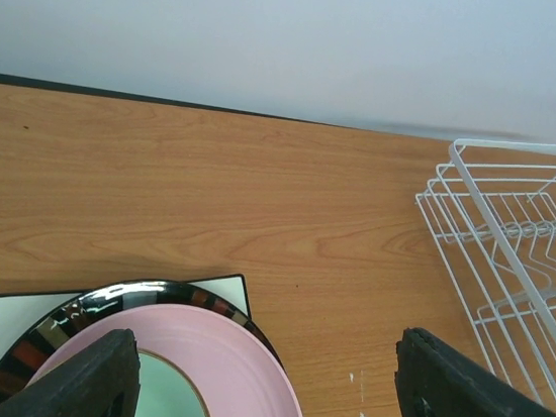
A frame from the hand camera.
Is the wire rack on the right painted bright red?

No, the wire rack on the right is white.

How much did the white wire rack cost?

I can't tell from the photo what the rack cost.

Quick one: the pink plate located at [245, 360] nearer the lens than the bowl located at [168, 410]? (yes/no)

no

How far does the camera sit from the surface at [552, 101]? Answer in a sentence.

That's 25.0 inches.

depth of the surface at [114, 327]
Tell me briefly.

About 11.4 inches.

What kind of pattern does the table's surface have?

It has a wood grain pattern with wavy lines running along it.

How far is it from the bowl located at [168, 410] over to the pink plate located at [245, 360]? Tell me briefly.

Close to 3.1 inches.

